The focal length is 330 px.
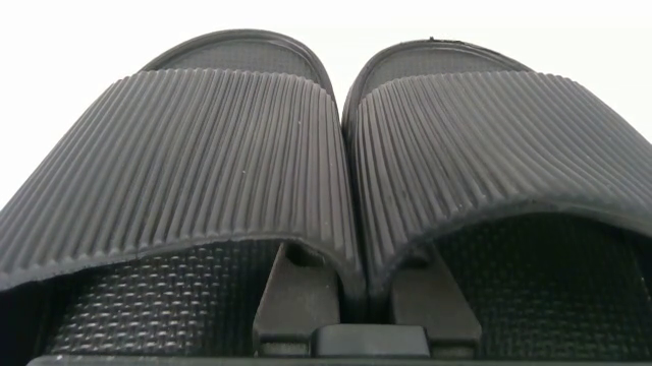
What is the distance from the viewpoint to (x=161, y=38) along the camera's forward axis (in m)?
0.228

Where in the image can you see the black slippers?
(204, 153)
